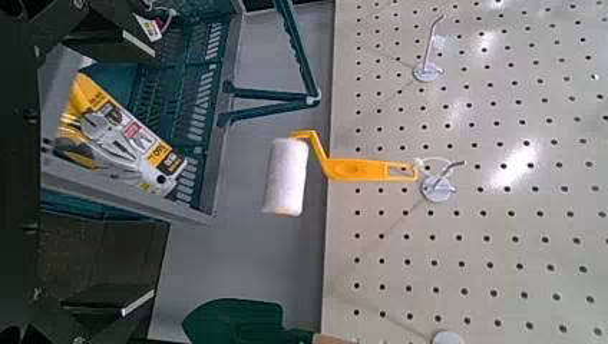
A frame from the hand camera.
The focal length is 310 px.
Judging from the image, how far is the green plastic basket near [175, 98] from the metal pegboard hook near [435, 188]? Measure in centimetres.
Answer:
34.3
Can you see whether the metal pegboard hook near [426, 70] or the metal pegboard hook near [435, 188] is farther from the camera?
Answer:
metal pegboard hook near [426, 70]
